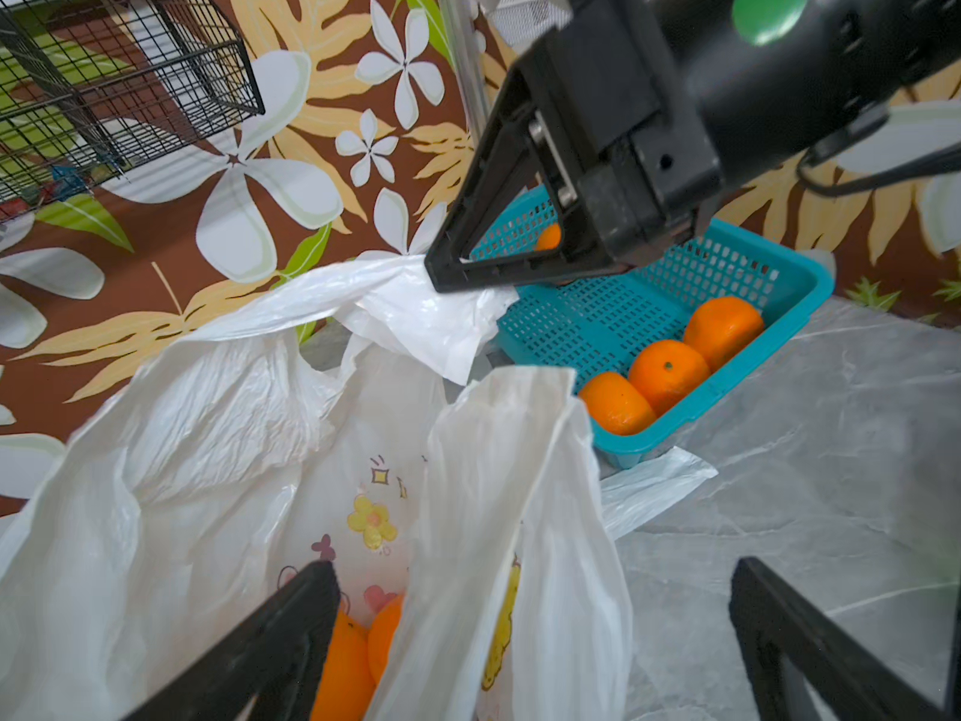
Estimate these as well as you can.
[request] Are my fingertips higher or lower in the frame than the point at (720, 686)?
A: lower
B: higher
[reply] B
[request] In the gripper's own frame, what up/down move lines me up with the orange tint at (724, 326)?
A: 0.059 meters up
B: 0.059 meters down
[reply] B
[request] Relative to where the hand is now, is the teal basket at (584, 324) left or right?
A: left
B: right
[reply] B
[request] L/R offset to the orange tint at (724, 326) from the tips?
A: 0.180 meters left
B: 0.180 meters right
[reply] B
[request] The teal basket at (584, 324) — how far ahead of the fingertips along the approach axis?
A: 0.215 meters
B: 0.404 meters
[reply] B
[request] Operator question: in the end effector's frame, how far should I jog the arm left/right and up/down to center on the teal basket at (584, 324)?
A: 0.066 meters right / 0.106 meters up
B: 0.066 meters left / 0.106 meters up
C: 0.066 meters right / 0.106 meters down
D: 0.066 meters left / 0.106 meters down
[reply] C
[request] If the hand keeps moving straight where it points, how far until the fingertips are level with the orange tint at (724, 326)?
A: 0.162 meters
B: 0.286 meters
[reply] B
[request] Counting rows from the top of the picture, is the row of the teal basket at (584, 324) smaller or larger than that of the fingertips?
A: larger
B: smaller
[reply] B
